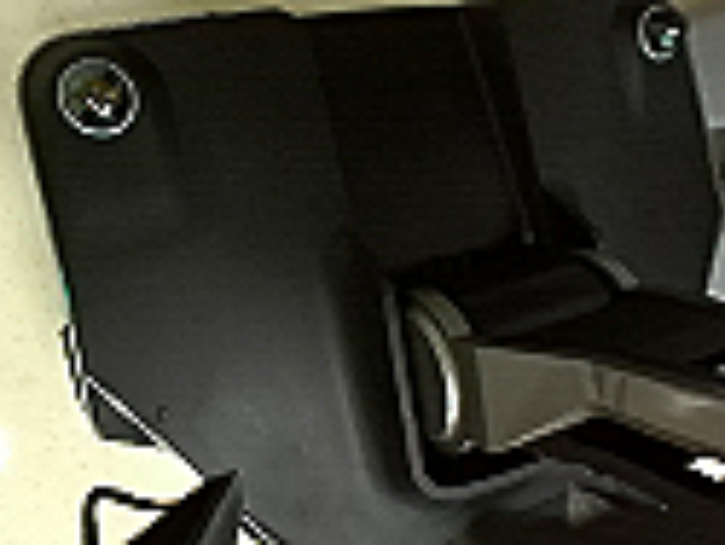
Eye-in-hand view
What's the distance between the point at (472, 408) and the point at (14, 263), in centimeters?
approx. 56.4 centimeters
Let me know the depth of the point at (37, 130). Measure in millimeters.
approx. 355 millimeters
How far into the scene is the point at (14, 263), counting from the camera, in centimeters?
approx. 60.8 centimeters
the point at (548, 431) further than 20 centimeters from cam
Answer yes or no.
yes
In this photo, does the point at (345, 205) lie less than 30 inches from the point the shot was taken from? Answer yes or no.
yes
